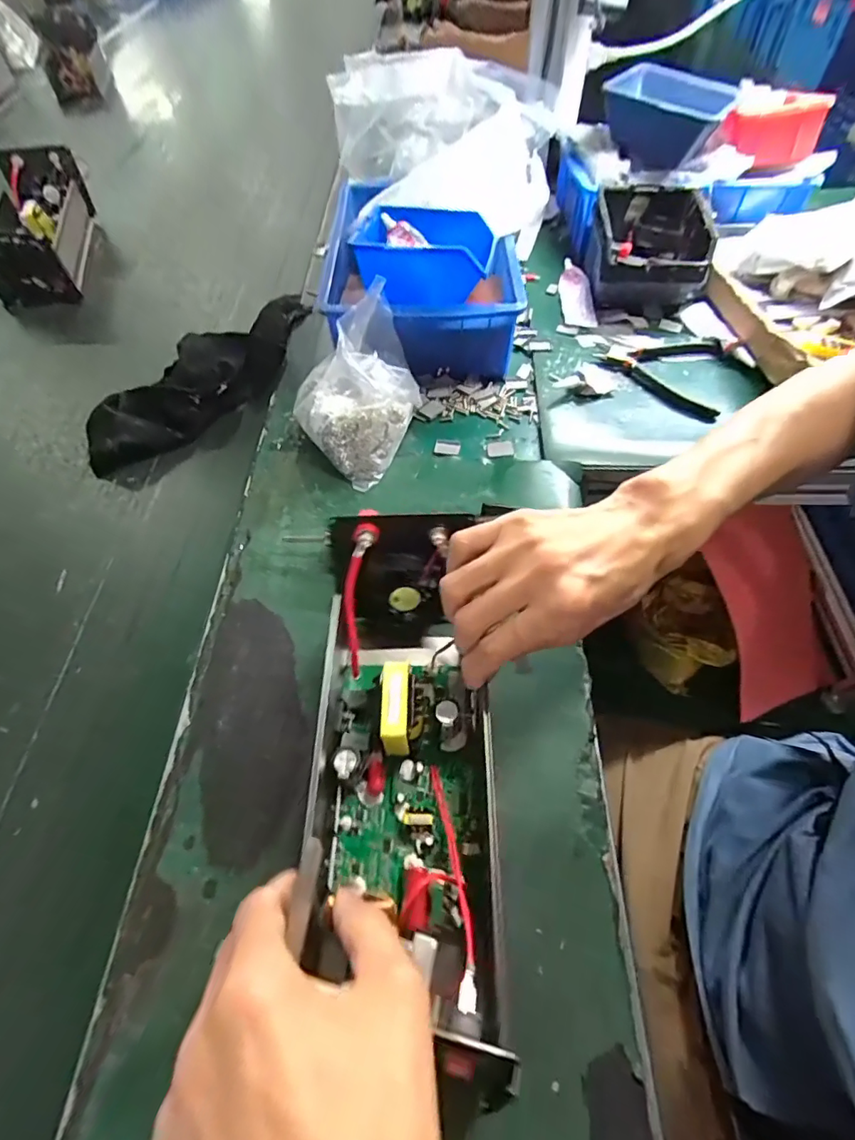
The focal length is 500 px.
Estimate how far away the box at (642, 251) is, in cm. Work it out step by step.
Edges: (650, 185), (650, 320)
Physical span ≈ 16.4 cm
Span in pixels = 320 - 185 = 135 px
Depth = focal length × physical span / span in pixels = 500 × 16.4 / 135 = 60.7 cm
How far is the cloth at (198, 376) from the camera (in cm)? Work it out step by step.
Edges: (88, 453), (311, 311)
Physical span ≈ 28.6 cm
Span in pixels = √((311 - 88)² + (453 - 311)²) = 264 px
Depth = focal length × physical span / span in pixels = 500 × 28.6 / 264 = 54.2 cm
